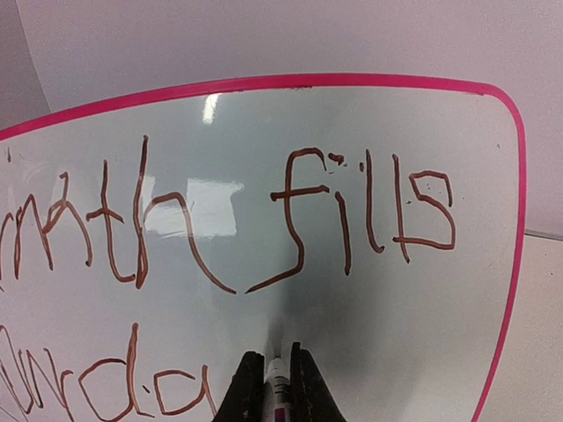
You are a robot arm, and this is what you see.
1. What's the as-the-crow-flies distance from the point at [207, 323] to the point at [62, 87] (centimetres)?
Approx. 64.3 cm.
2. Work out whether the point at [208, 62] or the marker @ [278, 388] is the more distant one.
The point at [208, 62].
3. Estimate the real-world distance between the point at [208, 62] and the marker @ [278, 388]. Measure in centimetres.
Approx. 43.4 cm.
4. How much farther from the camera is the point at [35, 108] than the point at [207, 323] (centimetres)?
Approx. 38.3 cm.
